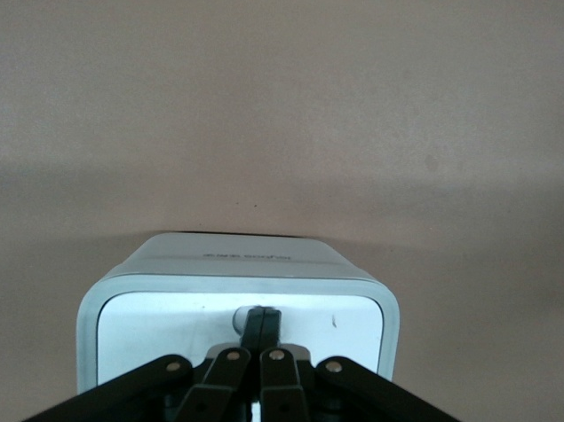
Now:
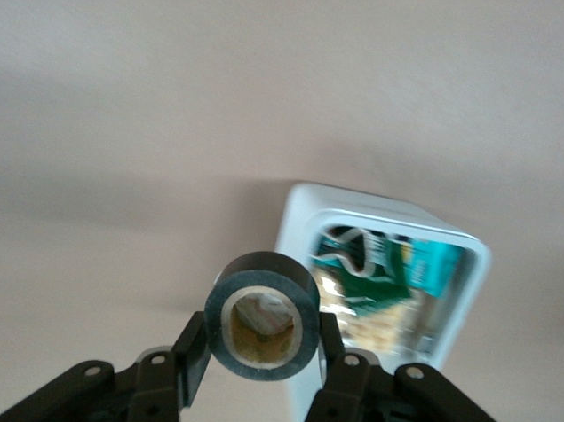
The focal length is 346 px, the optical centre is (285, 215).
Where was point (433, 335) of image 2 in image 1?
out of view
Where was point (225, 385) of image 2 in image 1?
out of view
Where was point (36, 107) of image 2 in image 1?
out of view
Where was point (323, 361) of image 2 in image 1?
on the gripper
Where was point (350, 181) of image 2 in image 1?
[229, 223]
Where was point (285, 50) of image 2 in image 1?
[98, 63]
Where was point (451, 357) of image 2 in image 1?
out of view
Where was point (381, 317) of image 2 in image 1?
out of view
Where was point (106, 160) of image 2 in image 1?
out of view
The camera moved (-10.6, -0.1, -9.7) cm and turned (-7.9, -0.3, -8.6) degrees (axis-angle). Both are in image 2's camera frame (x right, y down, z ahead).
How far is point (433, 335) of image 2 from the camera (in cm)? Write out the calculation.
Same point in image 1: out of view, so can't triangulate
Depth by eye ≈ 29.7 cm
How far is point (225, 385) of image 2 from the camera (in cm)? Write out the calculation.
Same point in image 1: out of view, so can't triangulate
Depth by eye ≈ 42.5 cm
